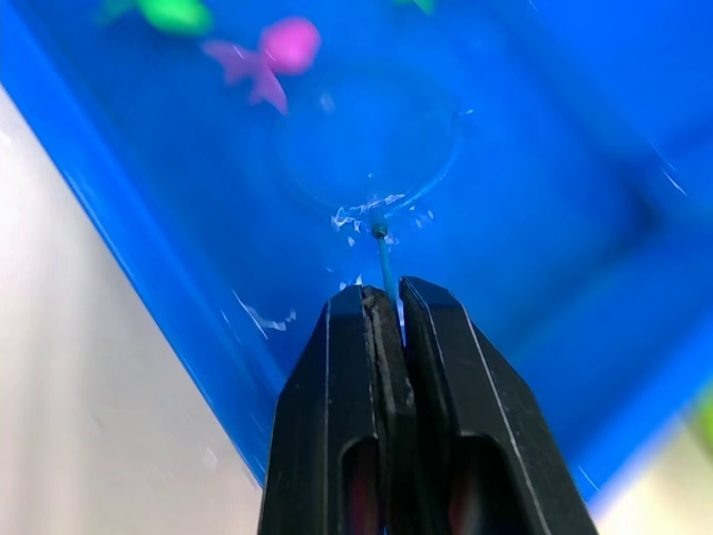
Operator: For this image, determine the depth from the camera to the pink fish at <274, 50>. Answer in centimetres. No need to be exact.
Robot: 16
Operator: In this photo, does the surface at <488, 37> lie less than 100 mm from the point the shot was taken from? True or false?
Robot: False.
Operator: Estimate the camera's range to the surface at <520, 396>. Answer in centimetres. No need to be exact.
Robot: 6
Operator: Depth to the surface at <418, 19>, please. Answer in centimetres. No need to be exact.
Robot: 18
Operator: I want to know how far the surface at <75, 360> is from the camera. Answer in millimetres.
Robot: 149
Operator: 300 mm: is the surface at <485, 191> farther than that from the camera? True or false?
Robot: False.
